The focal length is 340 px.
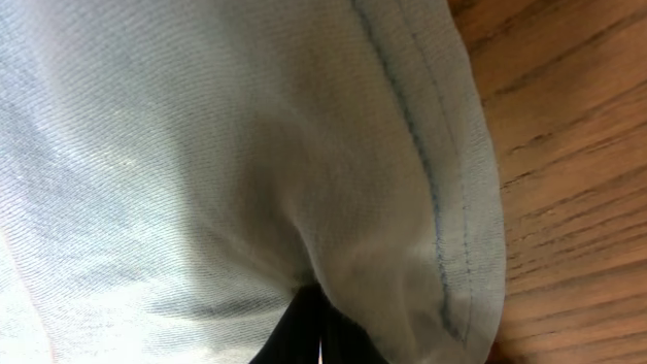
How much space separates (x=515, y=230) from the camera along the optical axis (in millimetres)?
79

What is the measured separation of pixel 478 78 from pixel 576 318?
2.96 inches

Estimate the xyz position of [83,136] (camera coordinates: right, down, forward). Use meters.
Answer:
(-0.051, -0.010, 0.070)

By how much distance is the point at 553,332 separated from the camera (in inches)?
3.75

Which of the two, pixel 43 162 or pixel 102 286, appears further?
pixel 102 286

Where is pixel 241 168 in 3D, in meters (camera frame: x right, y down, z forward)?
(-0.018, -0.003, 0.072)

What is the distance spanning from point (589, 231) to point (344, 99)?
0.07 meters

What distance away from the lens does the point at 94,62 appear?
61 mm

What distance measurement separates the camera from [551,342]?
98mm

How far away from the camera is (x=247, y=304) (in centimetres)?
9.5

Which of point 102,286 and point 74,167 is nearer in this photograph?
point 74,167

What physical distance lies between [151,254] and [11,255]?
0.131ft

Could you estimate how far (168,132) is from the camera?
0.224ft

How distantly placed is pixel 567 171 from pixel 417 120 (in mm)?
34

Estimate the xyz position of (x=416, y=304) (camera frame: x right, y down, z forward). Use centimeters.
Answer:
(2.5, 3.3, 9.0)

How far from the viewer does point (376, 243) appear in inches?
3.06

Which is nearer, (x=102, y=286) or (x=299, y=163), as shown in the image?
(x=299, y=163)

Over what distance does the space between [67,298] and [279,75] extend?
0.308ft

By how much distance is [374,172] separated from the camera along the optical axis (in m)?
0.07

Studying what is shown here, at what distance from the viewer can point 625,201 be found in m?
0.07

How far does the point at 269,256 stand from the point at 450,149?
0.162 ft
